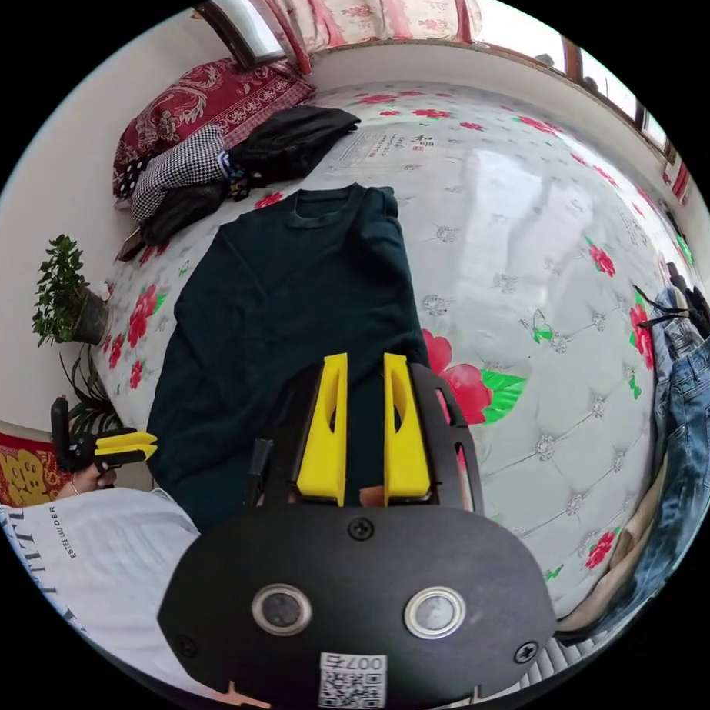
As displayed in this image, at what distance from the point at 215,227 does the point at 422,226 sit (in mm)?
610

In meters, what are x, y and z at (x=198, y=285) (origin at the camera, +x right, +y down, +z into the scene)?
(-0.371, -0.168, 0.421)

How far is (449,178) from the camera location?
0.387 metres

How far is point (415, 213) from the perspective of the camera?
37.3 centimetres

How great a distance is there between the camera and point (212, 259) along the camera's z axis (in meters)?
0.444

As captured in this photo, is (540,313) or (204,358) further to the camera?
(204,358)

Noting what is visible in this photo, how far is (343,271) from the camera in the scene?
0.351m

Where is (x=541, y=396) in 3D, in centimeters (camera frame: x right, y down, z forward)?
(27.3, 5.7, 24.1)

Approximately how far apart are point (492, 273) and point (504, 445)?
0.884 ft

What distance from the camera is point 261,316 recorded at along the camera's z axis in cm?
36.2

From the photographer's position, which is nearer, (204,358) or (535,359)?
(535,359)

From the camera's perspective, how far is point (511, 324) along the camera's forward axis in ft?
0.918

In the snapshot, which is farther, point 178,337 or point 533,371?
point 178,337

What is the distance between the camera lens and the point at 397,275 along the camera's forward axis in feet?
1.022

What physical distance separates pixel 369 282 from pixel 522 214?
1.285 feet

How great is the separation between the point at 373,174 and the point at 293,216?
0.234 m

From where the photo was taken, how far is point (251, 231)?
17.39 inches

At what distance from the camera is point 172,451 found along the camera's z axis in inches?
13.14

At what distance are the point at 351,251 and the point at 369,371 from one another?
0.212 metres

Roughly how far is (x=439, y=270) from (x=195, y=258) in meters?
0.659

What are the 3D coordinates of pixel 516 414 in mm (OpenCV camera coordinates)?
(225, 80, 244)
